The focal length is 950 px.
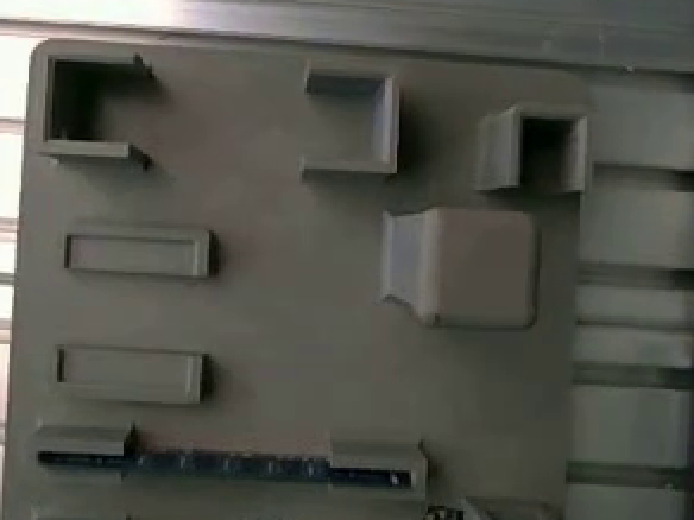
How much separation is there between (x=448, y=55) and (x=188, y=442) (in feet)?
0.599

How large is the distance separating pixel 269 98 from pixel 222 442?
13.4 centimetres

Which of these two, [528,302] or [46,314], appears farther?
[46,314]

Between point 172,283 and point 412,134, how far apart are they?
110 millimetres

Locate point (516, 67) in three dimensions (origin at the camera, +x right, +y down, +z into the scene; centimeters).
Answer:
(6.6, -7.6, 37.2)

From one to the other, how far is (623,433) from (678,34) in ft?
0.529

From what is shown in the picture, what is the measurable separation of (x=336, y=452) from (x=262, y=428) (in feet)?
0.107

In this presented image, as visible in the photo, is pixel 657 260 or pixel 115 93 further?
pixel 657 260

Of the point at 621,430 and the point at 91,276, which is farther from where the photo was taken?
the point at 621,430

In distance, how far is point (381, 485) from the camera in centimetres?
34.7

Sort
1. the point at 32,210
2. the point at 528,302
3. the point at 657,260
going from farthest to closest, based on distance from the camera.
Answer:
the point at 657,260 → the point at 32,210 → the point at 528,302

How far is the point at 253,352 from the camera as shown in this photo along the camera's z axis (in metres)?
0.365

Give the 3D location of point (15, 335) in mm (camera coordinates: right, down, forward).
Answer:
(-128, 29, 357)

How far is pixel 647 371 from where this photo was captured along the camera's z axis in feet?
1.269

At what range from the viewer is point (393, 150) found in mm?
328

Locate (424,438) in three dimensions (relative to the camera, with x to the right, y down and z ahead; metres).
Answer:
(0.029, 0.069, 0.372)

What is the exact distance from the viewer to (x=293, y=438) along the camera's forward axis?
36.7cm

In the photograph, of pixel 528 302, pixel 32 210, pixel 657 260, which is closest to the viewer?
pixel 528 302

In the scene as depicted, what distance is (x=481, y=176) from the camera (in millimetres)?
364

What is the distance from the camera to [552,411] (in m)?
0.376

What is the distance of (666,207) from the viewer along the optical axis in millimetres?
384

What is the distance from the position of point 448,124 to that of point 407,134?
0.016 meters

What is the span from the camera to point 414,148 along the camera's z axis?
369 mm
